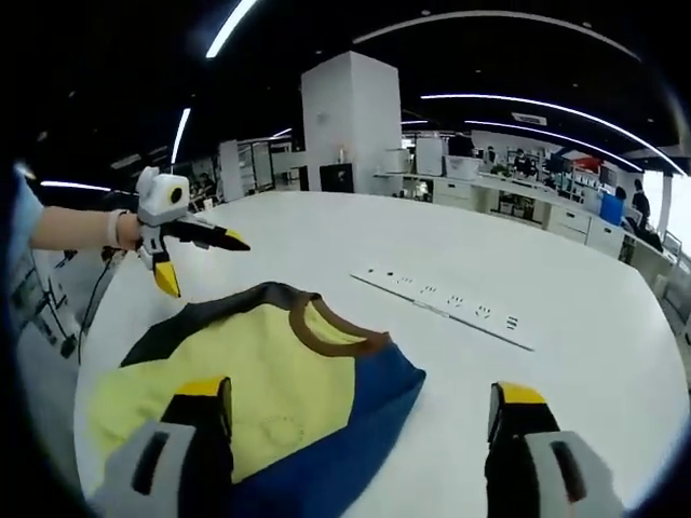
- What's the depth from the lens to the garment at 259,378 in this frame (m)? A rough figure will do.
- 0.2 meters
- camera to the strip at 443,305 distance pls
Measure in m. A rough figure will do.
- 0.3 meters
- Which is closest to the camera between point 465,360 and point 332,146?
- point 465,360
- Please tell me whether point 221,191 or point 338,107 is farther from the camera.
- point 221,191
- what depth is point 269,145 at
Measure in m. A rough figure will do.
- 5.4 meters
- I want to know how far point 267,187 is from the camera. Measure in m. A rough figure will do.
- 5.8 meters
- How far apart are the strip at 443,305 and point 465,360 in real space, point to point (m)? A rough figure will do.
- 0.1 meters
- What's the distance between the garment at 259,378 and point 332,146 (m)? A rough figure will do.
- 3.0 meters
